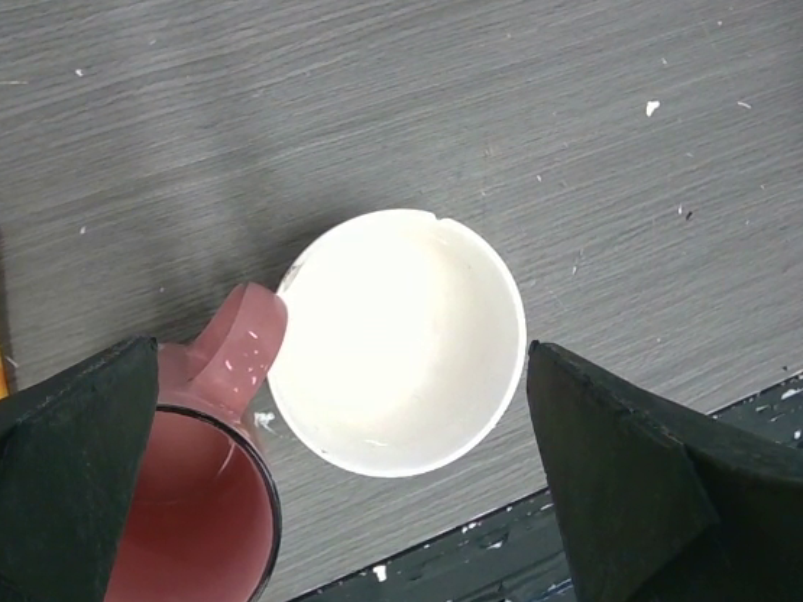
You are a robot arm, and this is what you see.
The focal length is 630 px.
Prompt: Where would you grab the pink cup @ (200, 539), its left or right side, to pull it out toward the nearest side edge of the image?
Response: left

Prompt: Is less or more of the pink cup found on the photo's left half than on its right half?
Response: more

